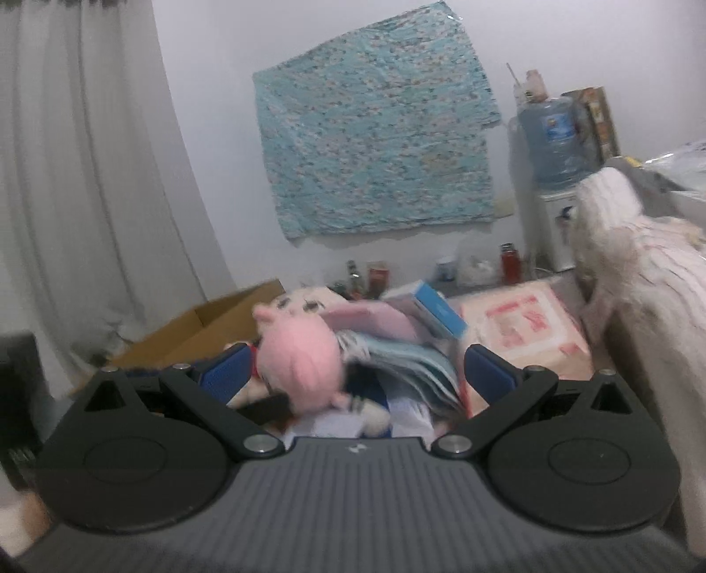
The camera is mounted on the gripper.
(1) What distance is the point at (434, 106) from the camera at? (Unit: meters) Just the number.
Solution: 1.53
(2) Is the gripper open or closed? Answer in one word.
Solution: Open
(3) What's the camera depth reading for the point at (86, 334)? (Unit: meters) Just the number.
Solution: 1.34
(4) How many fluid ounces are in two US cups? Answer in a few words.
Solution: 16 fluid ounces
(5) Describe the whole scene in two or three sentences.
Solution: A dark gripper with two jaws faces a cluttered room, with a pink plush toy and other soft items piled just beyond it. Behind the pile are cardboard boxes and some bottles and jars, and a patterned blue-green cloth hangs on the white wall. A grey curtain hangs on the left, and a water dispenser with a large blue bottle stands on the right.
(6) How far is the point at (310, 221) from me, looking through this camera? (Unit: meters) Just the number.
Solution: 1.98
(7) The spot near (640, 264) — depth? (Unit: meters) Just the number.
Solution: 0.20
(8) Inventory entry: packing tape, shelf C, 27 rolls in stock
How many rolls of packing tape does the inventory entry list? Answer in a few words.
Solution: 27 rolls
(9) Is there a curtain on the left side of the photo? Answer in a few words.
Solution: Yes, a grey curtain.
